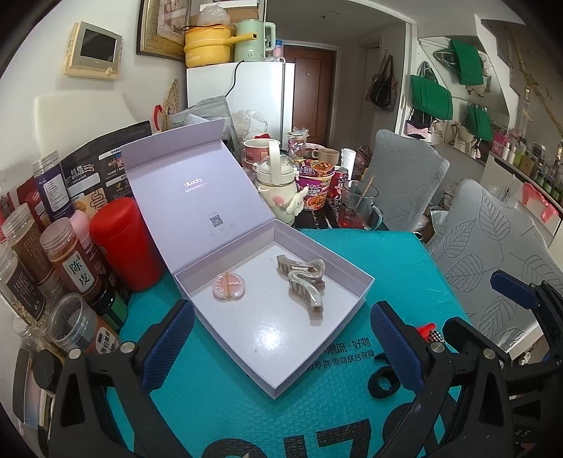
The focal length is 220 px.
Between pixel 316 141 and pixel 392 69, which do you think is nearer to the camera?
pixel 392 69

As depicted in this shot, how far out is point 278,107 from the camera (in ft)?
2.880

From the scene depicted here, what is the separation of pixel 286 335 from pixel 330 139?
3873 millimetres

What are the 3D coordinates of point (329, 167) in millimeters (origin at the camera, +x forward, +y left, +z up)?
(544, -130, 189)

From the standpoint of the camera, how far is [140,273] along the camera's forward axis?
312 mm

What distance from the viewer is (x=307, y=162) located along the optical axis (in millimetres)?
576

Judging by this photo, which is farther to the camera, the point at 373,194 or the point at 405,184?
the point at 405,184

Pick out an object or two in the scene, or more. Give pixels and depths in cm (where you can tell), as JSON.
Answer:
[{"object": "red canister", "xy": [126, 242], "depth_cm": 27.5}, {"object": "glass mug", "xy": [355, 211]}, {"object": "cream teapot", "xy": [278, 186], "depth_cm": 41.6}, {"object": "open lilac box", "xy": [355, 299]}, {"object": "noodle cup", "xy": [315, 183], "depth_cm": 51.0}, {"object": "round pink compact", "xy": [228, 282], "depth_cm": 34.5}]

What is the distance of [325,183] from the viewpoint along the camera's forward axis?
52.4 centimetres

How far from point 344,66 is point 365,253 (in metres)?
3.583

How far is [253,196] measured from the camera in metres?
0.411

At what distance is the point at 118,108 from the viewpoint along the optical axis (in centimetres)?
40.2

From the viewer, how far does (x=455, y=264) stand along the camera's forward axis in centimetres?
42.5

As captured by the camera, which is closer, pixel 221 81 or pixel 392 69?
pixel 221 81

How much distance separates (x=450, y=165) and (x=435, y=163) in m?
1.594

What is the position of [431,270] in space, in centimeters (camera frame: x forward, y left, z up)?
(37.5, -32.1, -6.7)

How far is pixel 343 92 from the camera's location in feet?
9.058

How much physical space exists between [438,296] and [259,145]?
0.513m
